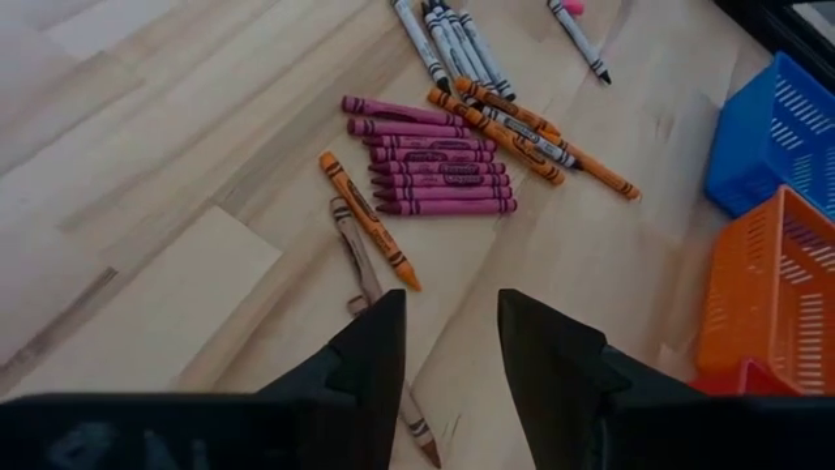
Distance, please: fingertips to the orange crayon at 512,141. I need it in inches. Approximately 8.0 in.
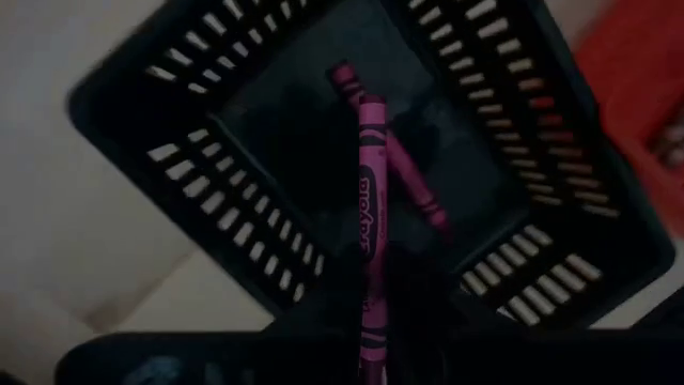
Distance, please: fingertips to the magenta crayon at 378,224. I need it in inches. Approximately 0.7 in.
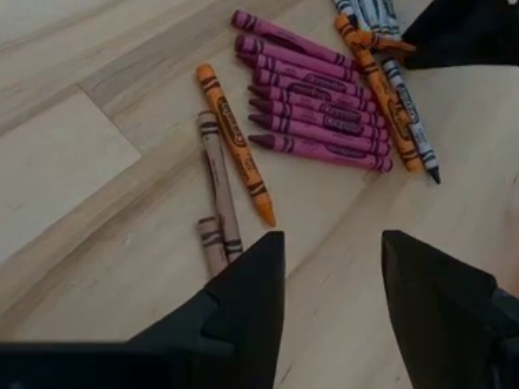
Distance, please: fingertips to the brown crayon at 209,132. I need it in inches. Approximately 5.4 in.
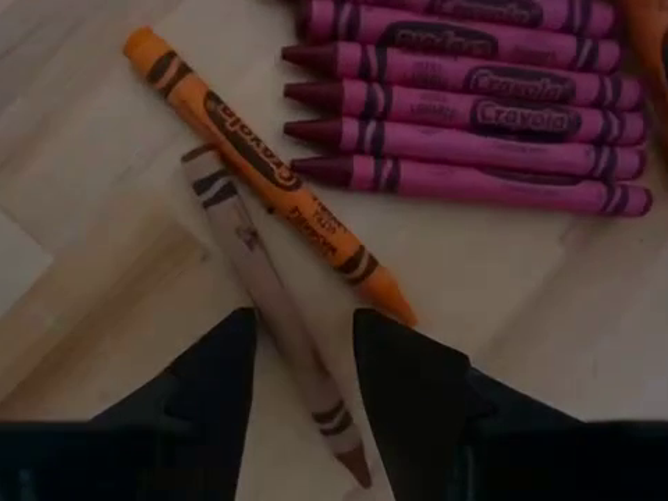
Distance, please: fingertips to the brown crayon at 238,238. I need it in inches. Approximately 1.1 in.
